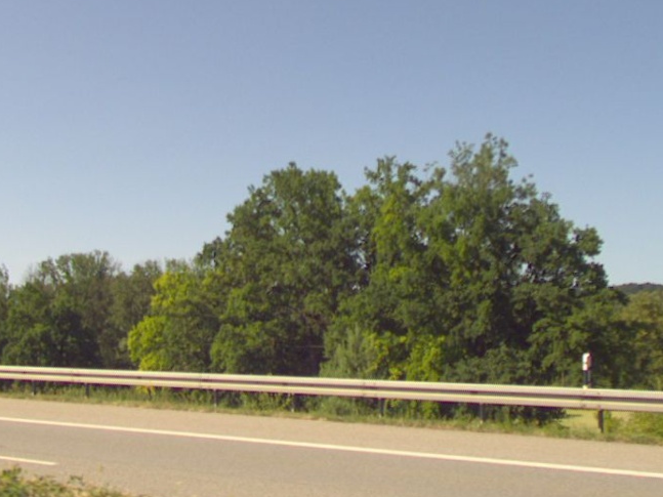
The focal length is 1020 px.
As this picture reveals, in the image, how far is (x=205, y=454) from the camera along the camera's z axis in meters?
14.2

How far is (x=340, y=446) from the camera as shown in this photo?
1509 cm

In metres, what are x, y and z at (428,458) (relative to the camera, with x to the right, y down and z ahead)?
(1.26, 2.73, 13.86)

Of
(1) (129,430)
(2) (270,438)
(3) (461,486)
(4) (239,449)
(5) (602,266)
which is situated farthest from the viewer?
(5) (602,266)

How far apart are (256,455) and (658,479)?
196 inches

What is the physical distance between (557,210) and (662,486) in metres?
72.0

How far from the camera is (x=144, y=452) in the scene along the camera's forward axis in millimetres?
14228

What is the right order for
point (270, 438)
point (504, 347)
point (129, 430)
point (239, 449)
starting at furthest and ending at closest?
point (504, 347)
point (129, 430)
point (270, 438)
point (239, 449)

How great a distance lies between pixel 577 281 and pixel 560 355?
618 cm

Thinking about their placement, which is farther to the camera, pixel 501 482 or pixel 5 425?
pixel 5 425

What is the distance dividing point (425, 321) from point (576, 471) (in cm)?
6496

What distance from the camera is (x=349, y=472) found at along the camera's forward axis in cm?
1244

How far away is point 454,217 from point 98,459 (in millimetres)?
69732

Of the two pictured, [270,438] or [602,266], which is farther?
[602,266]

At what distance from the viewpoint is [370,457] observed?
13.9m

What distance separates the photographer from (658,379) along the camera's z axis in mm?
18788

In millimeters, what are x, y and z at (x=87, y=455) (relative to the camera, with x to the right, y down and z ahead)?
(-3448, 2846, 13995)

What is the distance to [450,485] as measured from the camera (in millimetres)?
11440

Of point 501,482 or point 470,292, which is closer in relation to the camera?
point 501,482

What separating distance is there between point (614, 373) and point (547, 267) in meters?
8.65

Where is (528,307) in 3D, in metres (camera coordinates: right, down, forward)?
(14.25, 4.42, 78.79)

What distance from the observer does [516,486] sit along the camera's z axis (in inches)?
452

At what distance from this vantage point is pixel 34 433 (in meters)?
16.6
